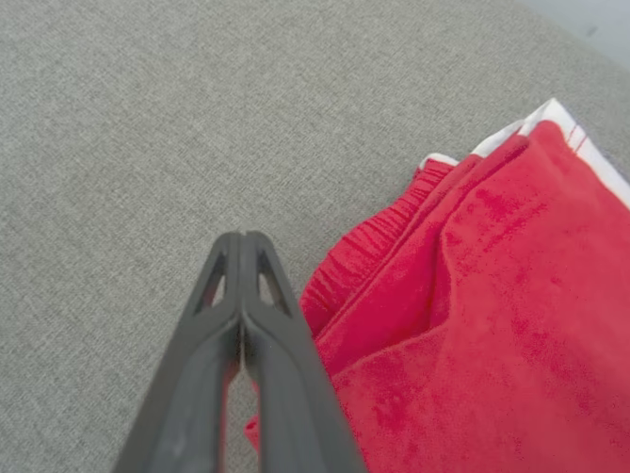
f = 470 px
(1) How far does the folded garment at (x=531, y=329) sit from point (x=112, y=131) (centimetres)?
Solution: It's about 16.5 cm.
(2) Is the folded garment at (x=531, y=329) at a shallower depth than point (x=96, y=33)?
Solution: yes
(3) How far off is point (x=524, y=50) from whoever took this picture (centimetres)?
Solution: I'd say 25.0 cm.
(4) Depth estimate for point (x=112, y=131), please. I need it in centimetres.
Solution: That's 18.2 cm.
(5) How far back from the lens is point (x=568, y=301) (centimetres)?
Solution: That's 14.0 cm.
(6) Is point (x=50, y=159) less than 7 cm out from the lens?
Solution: no
